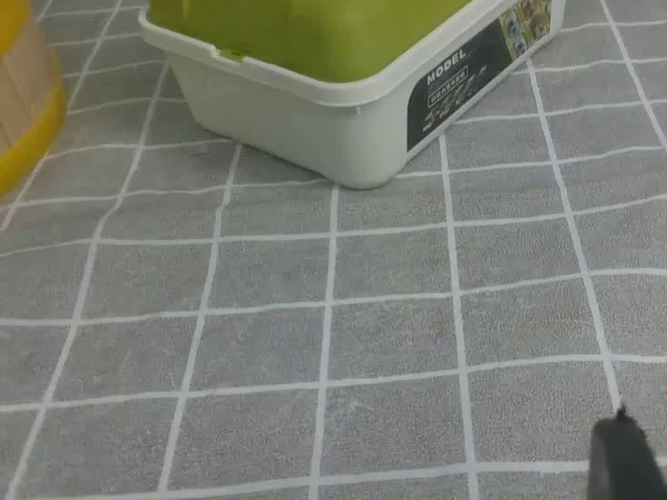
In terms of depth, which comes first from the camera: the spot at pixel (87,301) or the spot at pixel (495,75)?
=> the spot at pixel (87,301)
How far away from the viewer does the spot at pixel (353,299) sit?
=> about 302 mm
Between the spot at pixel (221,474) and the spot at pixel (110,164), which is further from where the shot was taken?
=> the spot at pixel (110,164)
